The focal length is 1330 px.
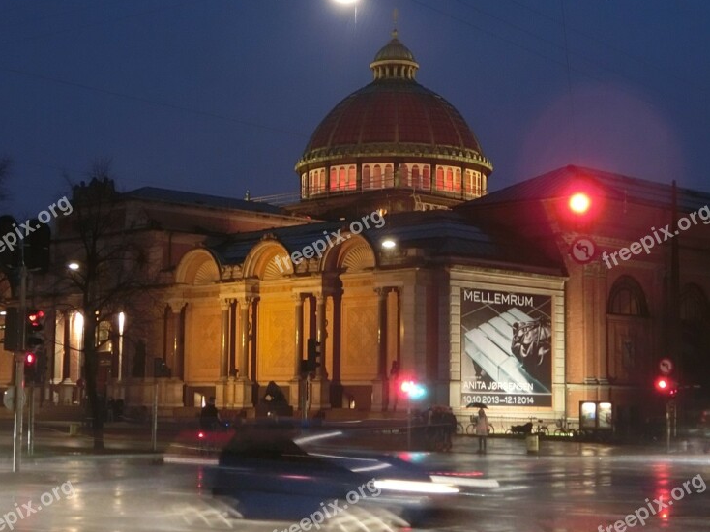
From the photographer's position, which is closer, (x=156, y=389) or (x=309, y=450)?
(x=309, y=450)

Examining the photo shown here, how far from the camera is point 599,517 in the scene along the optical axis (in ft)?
76.5

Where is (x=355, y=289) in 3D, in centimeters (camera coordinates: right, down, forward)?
(2, 123, 6931)

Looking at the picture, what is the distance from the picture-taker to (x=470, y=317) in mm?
65267

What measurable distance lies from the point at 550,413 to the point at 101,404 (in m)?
22.8

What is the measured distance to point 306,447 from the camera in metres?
21.0

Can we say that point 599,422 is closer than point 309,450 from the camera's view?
No

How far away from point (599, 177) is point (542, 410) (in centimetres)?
1533

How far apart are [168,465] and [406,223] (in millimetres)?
35410

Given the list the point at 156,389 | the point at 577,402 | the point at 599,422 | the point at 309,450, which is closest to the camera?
the point at 309,450

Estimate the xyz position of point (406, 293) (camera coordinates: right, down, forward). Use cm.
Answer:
(252, 134, 6482)

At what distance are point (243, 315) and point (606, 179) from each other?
22.1 meters

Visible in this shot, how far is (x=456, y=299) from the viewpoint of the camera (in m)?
64.8

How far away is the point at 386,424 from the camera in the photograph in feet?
166

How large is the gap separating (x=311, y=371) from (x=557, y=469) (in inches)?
383

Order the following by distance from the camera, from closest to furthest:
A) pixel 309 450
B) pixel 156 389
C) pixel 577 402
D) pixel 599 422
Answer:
pixel 309 450 → pixel 156 389 → pixel 599 422 → pixel 577 402

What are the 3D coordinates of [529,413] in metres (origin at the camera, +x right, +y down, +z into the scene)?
(8.81, 7.44, 67.21)

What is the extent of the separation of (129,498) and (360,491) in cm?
749

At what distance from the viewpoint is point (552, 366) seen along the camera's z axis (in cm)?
6909

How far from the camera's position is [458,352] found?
64.3 m

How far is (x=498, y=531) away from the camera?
21.0 m

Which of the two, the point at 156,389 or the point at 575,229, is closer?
the point at 156,389

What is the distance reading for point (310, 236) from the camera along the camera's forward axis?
7468 cm
